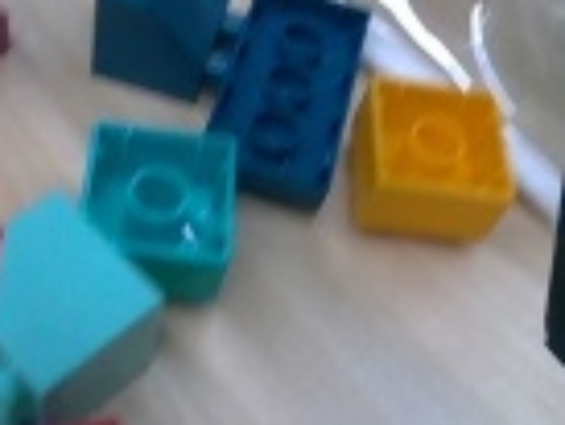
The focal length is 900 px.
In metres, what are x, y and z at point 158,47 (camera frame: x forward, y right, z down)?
(0.215, -0.030, -0.040)

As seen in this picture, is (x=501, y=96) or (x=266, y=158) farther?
(x=501, y=96)

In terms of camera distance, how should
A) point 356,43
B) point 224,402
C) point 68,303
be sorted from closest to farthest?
point 68,303 → point 224,402 → point 356,43

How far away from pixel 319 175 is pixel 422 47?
6.4 centimetres

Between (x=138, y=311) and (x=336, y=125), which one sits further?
(x=336, y=125)

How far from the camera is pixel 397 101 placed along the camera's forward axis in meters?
0.218

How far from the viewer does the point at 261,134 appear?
0.721ft

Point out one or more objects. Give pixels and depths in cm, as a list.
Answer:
- light teal slope brick (72,307): 16.1 cm
- orange brick (430,158): 20.9 cm

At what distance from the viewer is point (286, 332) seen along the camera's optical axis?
20.3 cm

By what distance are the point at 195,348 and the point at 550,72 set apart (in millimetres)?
136

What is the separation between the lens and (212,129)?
0.710ft

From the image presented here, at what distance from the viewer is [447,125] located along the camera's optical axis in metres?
0.215

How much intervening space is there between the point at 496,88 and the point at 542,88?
1.4cm

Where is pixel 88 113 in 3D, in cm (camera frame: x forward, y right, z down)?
(22.2, -4.9, -2.5)

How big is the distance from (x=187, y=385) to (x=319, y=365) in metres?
0.029

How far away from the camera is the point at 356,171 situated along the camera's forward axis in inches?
8.59

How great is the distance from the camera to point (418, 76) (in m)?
0.246

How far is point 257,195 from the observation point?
0.220m
